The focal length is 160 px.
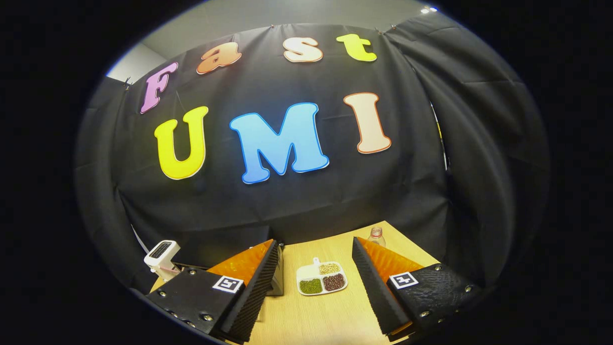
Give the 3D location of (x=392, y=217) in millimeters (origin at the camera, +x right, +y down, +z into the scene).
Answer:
(450, 264, 720)

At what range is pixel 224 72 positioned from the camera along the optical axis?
543mm

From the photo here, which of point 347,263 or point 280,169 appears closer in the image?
point 347,263

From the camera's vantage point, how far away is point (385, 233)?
603mm

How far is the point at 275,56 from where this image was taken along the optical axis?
590 millimetres

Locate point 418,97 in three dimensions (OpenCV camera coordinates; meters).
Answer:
(0.661, -0.516, 0.679)

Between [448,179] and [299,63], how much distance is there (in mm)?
1124

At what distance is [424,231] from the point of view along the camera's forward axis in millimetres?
714

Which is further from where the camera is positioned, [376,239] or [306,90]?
[306,90]

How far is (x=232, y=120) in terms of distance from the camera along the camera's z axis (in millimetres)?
581

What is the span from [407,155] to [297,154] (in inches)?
21.99

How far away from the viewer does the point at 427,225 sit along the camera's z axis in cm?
71.5

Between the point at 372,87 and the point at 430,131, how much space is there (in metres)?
0.44

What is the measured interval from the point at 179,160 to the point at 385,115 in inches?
38.68

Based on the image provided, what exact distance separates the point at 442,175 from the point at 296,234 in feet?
3.02

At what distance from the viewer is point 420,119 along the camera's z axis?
2.261 ft

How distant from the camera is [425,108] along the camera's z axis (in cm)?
68.3

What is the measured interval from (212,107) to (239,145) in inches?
9.67

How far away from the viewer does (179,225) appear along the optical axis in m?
0.55

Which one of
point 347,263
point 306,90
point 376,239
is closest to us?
point 376,239

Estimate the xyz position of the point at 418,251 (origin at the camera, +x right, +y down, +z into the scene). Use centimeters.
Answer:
(40.8, 32.8, 41.0)

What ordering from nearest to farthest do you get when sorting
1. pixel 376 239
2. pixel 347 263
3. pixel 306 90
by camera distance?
1. pixel 376 239
2. pixel 347 263
3. pixel 306 90

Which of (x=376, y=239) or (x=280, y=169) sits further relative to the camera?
(x=280, y=169)
